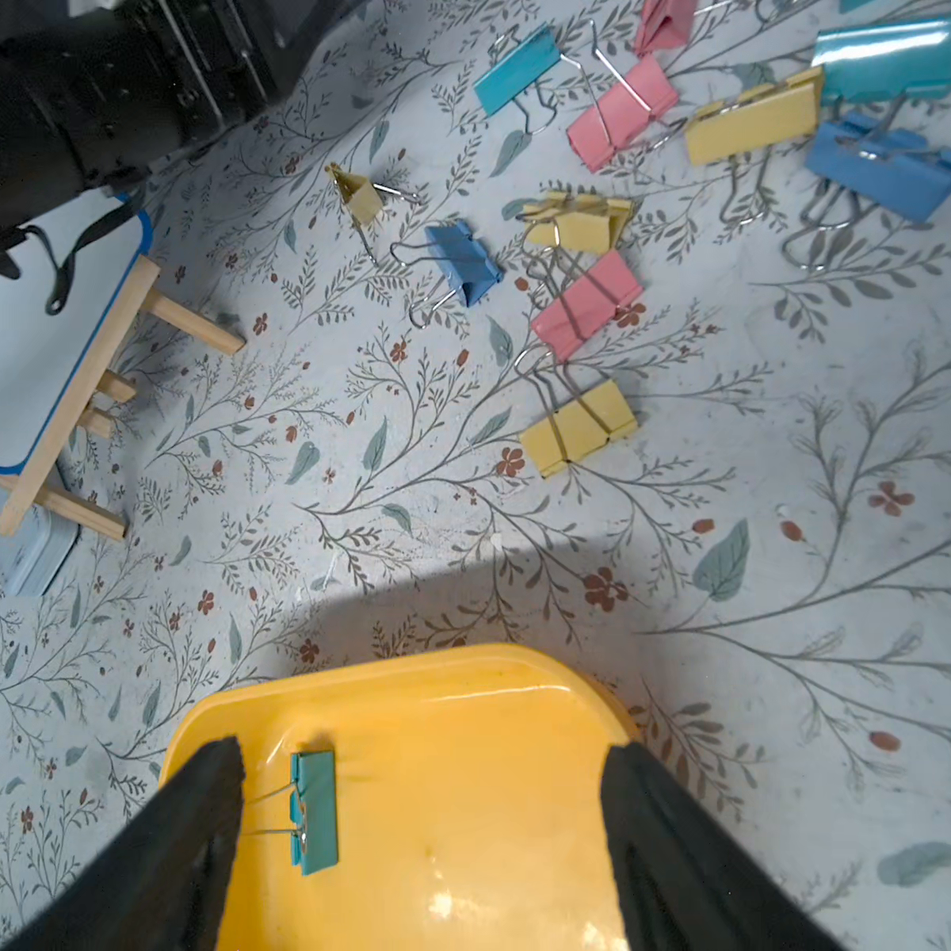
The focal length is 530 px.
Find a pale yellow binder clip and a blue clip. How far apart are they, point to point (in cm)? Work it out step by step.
Pale yellow binder clip: pixel (579, 223), depth ≈ 27.2 cm
Blue clip: pixel (891, 166), depth ≈ 20.5 cm
Offset in the image plane ≈ 10.2 cm
Depth offset = 27.2 − 20.5 = 6.7 cm
Straight-line distance = √(offset in the image plane² + depth offset²) = √(10.2² + 6.7²) = 12.2 cm
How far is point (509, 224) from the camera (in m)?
0.318
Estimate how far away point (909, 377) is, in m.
0.204
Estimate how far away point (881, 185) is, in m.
0.212
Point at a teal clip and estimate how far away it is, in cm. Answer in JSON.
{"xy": [886, 61], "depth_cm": 22.0}
